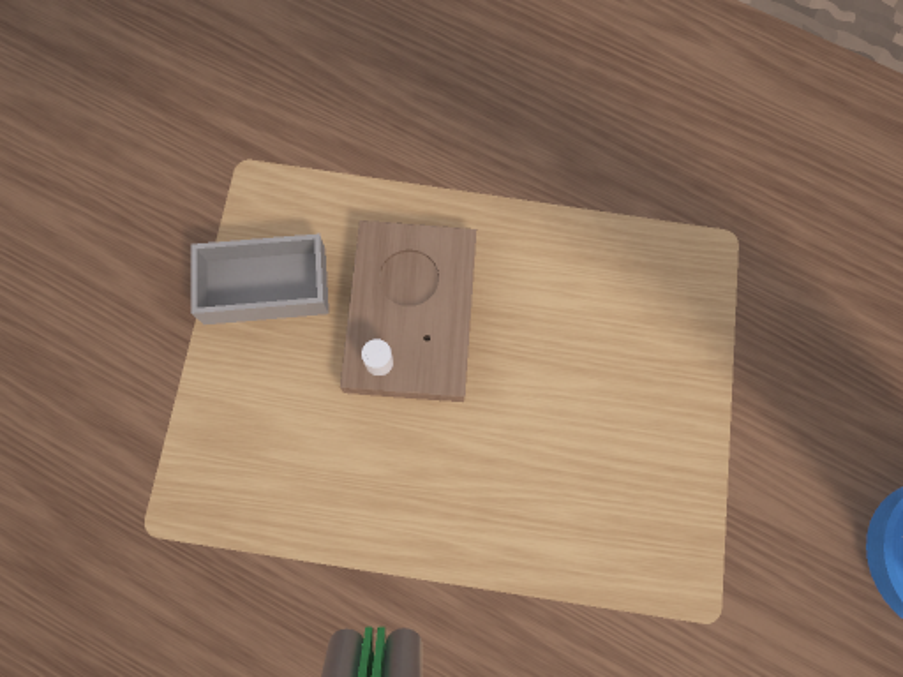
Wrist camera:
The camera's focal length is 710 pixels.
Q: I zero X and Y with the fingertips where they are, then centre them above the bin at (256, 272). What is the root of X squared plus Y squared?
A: About 199 mm.
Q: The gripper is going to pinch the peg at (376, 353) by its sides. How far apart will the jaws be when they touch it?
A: About 17 mm.
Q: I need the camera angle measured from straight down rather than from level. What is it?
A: About 15°.
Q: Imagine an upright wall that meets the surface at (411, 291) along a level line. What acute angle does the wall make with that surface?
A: About 90°.
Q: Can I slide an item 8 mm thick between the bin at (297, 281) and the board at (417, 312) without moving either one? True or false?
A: True.
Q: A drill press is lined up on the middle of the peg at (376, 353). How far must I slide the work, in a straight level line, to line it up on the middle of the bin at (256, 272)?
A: About 94 mm.
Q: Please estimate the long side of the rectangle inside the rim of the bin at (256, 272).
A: About 73 mm.
